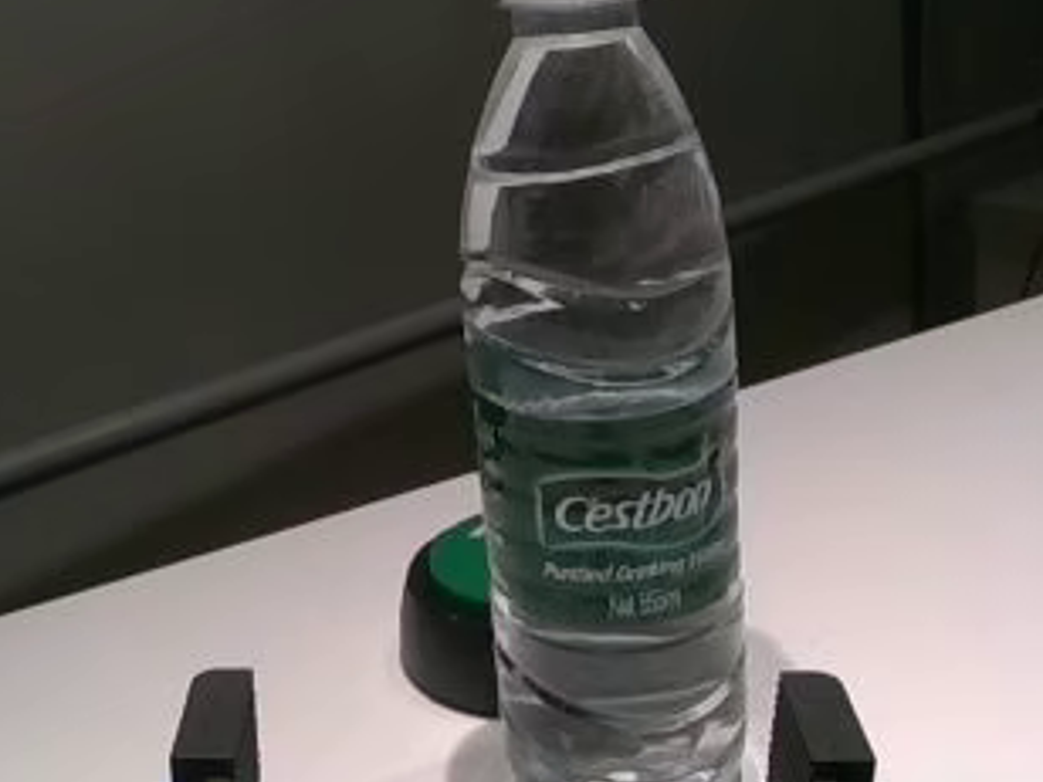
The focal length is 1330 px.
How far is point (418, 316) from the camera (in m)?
0.879
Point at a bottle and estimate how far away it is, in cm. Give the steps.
Pixel: (597, 242)
Endpoints: (473, 382), (734, 372)
Apparent size = sqrt((734 - 473)**2 + (382 - 372)**2) = 261 px
Actual size ~ 5.9 cm
Distance = focal length * actual size / apparent size = 1330 * 5.9 / 261 = 30.1 cm
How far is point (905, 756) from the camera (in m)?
0.360
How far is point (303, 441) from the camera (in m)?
1.063
